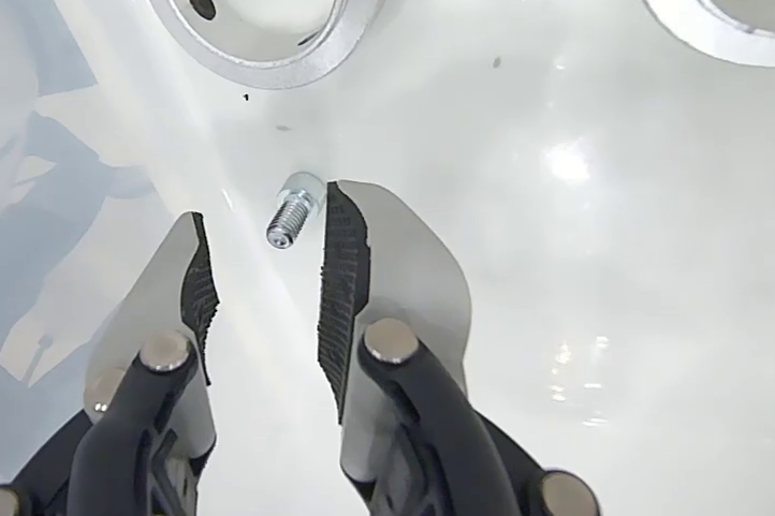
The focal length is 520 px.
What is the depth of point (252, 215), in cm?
15.8
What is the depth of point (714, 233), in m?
0.113
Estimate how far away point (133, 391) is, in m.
0.082
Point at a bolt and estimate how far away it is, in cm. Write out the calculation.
Pixel: (291, 208)
Opposite edges: (268, 244), (318, 178)
Span in the image = sqrt((318 - 268)^2 + (244 - 178)^2) = 83 px
True span: about 2.3 cm
Distance = focal length * true span / span in the image = 520 * 2.3 / 83 = 14.4 cm
